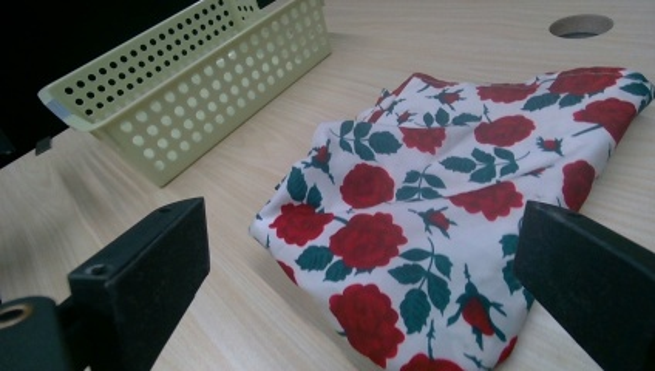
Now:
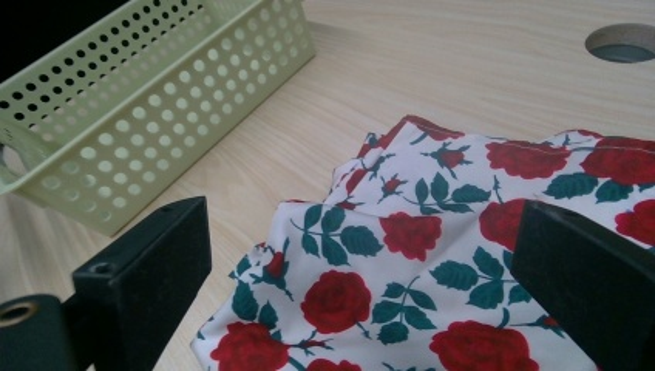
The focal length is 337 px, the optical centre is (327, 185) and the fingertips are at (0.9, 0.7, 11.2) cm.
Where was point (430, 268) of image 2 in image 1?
[439, 160]
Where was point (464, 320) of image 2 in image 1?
[467, 191]
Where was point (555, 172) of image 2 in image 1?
[528, 95]
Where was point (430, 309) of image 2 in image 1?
[440, 188]
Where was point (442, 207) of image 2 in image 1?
[445, 126]
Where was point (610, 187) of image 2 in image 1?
[569, 98]
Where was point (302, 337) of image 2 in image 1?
[341, 210]
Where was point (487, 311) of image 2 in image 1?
[484, 184]
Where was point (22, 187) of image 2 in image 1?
[103, 127]
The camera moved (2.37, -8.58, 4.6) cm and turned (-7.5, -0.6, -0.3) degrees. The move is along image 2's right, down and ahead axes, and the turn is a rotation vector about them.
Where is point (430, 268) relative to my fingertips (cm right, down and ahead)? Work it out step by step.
In image 1: (439, 160)
Lens distortion: small
With the camera's turn undone = (439, 160) rotated by (7.5, 0.6, 0.3) degrees = (445, 115)
Parallax in y = 115 - 268 = -153 px
Pixels from centre = 115 - 185 = -70 px
Depth = (focal length * move down - pixels from centre * move ahead) / parallax = (337 * (-8.58) - (-70) * 4.6) / (-153) = (-2891.46 - (-322)) / (-153) = -2569.46 / (-153) = 16.8 cm
Right of the camera = (x - centre x) * depth / focal length = (430 - 327) * 16.8 / 337 = 5.1 cm
Down from the camera = (y - centre y) * depth / focal length = (268 - 185) * 16.8 / 337 = 4.1 cm
From the fingertips = (right, down, depth) - fingertips = (5.1, 4.1, 16.8) - (0.9, 0.7, 11.2) = (4.2, 3.4, 5.6) cm
Between the fingers? no
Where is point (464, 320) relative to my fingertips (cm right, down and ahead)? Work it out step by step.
In image 1: (467, 191)
Lens distortion: small
With the camera's turn undone = (467, 191) rotated by (7.5, 0.6, 0.3) degrees = (472, 147)
Parallax in y = 147 - 320 = -173 px
Pixels from centre = 147 - 185 = -38 px
Depth = (focal length * move down - pixels from centre * move ahead) / parallax = (337 * (-8.58) - (-38) * 4.6) / (-173) = (-2891.46 - (-174.8)) / (-173) = -2716.66 / (-173) = 15.7 cm
Right of the camera = (x - centre x) * depth / focal length = (464 - 327) * 15.7 / 337 = 6.4 cm
Down from the camera = (y - centre y) * depth / focal length = (320 - 185) * 15.7 / 337 = 6.3 cm
From the fingertips = (right, down, depth) - fingertips = (6.4, 6.3, 15.7) - (0.9, 0.7, 11.2) = (5.5, 5.6, 4.5) cm
Between the fingers? no
